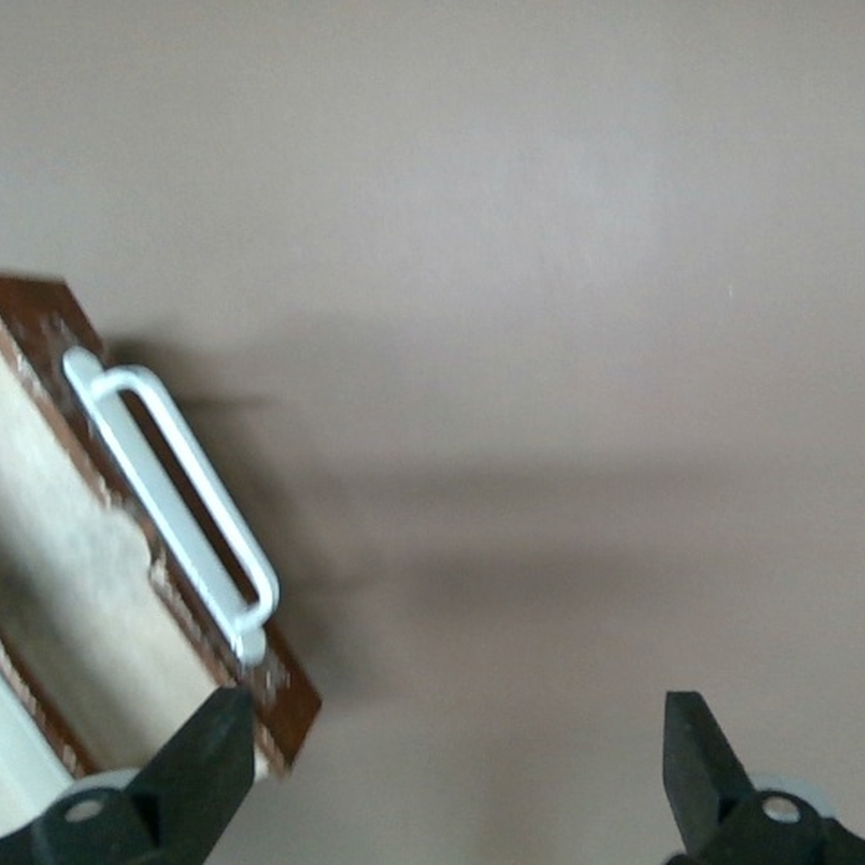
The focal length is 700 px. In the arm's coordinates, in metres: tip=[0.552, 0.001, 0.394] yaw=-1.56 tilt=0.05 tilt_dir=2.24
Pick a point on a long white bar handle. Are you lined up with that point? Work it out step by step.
Long white bar handle: at (98, 386)
Going straight down, the gripper lands at: (508, 407)
Offset right in the picture ≈ -0.231 m
Offset up in the picture ≈ 0.037 m
Picture right, in the arm's axes = (cos(yaw), sin(yaw)) = (cos(-1.56), sin(-1.56)) = (0.011, -1.000)
Picture up, in the arm's axes = (-sin(yaw), cos(yaw)) = (1.000, 0.011)
Move = offset right × picture right + offset up × picture up = -0.231 × (0.011, -1.000) + 0.037 × (1.000, 0.011) = (0.034, 0.231) m
Target = tip + move = (0.552, 0.001) + (0.034, 0.231) = (0.586, 0.232) m
Distance to move = √(0.034² + 0.231²) = 0.233 m
Lined up (within 0.02 m)? 0.233 ≥ 0.02, so no
